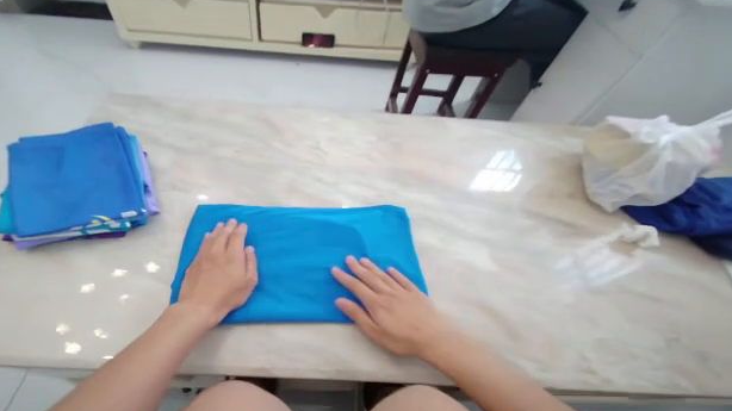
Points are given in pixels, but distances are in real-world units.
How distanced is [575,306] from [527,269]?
0.284 feet

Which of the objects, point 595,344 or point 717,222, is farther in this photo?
point 717,222

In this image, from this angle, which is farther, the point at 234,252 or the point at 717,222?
the point at 717,222

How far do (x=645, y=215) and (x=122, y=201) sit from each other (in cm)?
83.6

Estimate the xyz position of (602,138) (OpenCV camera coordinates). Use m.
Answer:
(0.388, -0.141, 0.713)

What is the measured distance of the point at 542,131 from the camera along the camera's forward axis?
2.844 feet

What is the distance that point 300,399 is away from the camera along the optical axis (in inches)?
26.64

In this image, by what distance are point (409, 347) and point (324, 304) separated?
0.125 metres

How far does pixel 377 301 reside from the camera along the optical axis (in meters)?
0.430

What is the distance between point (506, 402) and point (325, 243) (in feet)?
1.056

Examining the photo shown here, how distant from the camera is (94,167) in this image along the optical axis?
1.621 feet

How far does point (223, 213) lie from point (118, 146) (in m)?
0.204

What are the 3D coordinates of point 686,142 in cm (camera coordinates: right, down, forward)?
(46.8, -11.6, 64.7)

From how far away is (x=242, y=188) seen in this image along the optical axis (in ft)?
2.018

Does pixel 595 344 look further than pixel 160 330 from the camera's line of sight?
Yes

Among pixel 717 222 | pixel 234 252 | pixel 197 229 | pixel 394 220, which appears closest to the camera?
pixel 234 252

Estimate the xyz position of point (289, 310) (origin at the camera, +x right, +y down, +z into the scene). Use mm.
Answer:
(-97, 177, 439)

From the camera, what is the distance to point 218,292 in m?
0.397

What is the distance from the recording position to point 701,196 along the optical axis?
0.699 metres

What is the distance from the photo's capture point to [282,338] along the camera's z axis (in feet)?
1.362

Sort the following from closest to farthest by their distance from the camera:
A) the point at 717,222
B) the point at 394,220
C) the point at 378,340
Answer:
the point at 378,340 → the point at 394,220 → the point at 717,222

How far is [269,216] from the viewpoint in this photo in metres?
0.548

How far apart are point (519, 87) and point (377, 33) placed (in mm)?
739
